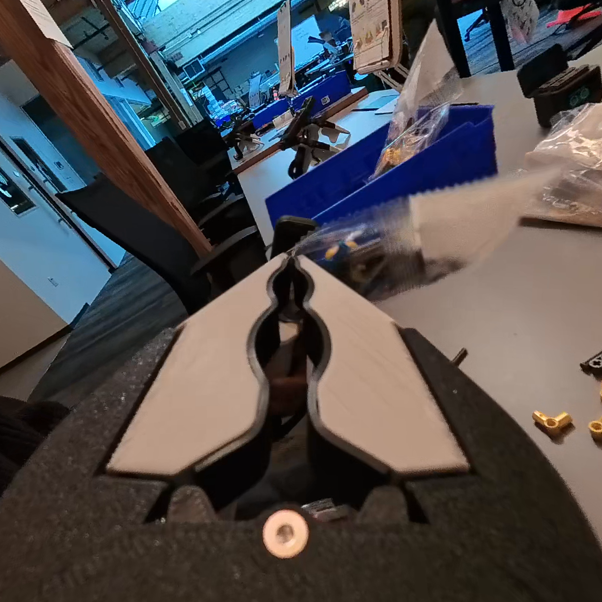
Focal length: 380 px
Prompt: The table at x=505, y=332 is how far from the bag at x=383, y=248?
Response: roughly 21.8 centimeters

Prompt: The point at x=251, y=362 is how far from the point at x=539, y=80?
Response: roughly 68.0 centimeters

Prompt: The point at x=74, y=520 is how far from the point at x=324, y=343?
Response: roughly 5.9 centimeters

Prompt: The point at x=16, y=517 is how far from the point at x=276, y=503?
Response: roughly 39.6 centimeters

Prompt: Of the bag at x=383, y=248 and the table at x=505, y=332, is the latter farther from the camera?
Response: yes

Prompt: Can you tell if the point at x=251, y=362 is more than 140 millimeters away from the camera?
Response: no

